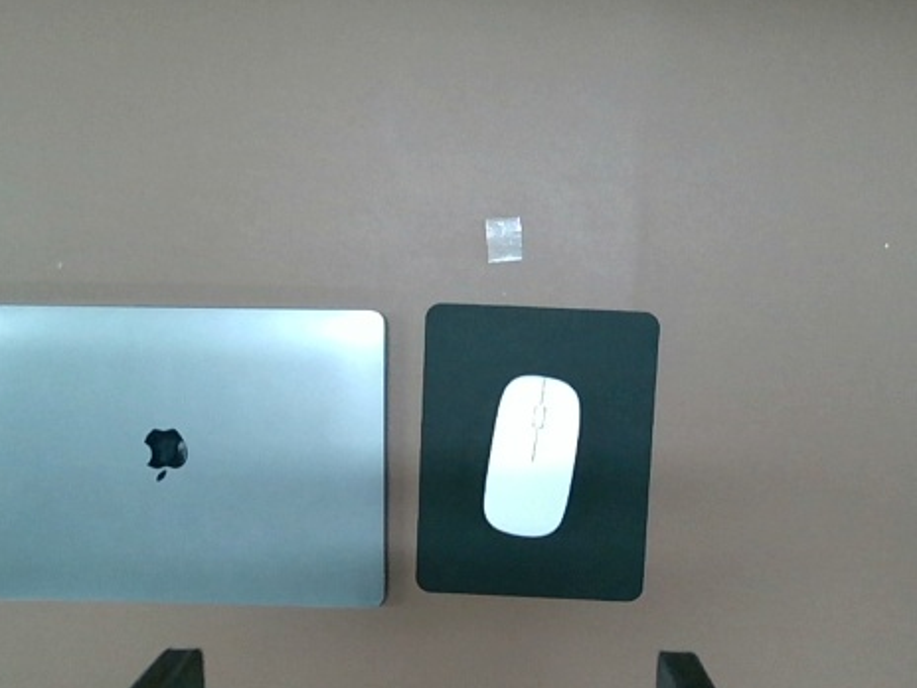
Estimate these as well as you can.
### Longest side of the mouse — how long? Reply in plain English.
Somewhere around 0.115 meters.

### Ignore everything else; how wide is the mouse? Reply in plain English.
About 0.060 meters, judging by the image.

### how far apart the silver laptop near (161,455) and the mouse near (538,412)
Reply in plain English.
~0.268 meters

